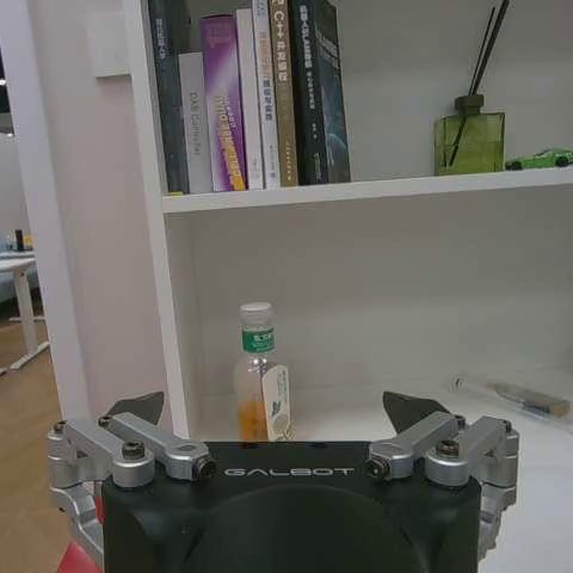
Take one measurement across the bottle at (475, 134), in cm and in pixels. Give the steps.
Real size: about 9.9 cm
Edges: (435, 134), (504, 134)
Apparent size = 504 - 435 = 69 px
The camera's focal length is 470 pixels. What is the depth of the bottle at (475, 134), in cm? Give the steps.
Depth = focal length * real size / apparent size = 470 * 9.9 / 69 = 67.4 cm
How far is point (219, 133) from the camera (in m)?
0.569
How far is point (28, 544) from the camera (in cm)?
158.0
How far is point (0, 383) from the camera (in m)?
3.075
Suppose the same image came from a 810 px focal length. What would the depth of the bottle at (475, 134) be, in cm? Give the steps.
Depth = focal length * real size / apparent size = 810 * 9.9 / 69 = 116.2 cm
